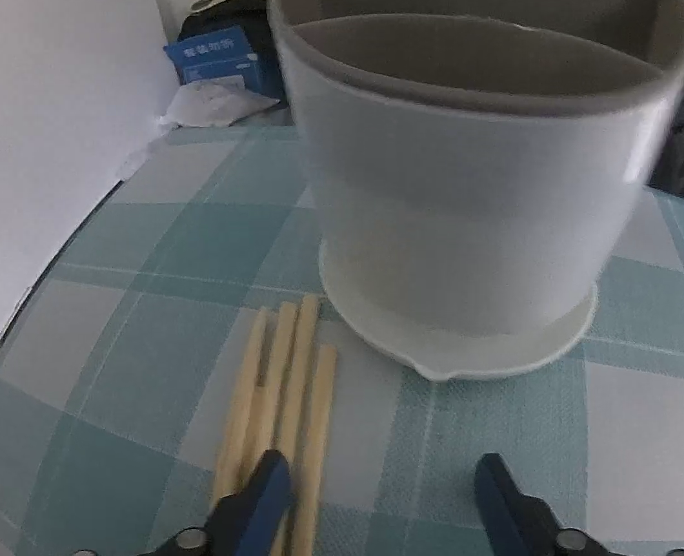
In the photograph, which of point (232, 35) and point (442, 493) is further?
point (232, 35)

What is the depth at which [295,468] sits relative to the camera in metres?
0.119

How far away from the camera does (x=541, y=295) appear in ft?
0.330

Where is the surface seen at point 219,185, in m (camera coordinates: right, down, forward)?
(-0.078, -0.060, 0.241)

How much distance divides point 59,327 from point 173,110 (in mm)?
1090

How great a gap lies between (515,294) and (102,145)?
3.773 feet

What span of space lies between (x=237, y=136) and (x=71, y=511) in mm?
263

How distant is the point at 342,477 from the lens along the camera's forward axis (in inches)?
4.59

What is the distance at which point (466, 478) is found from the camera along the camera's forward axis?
0.111m

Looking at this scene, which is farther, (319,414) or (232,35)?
(232,35)

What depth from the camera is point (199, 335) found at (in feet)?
0.536

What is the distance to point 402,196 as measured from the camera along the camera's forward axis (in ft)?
0.279

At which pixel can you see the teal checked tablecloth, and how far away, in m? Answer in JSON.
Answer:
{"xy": [600, 425], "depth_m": 0.115}

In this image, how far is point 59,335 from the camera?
0.574 ft

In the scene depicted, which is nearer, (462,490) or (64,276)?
(462,490)

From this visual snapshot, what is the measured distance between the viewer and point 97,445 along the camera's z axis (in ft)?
0.433

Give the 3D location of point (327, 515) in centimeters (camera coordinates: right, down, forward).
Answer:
(-0.6, 7.3, 10.8)

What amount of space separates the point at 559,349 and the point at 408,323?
0.055 meters

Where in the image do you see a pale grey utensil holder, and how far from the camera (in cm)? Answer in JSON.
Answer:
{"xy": [477, 180], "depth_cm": 7.4}
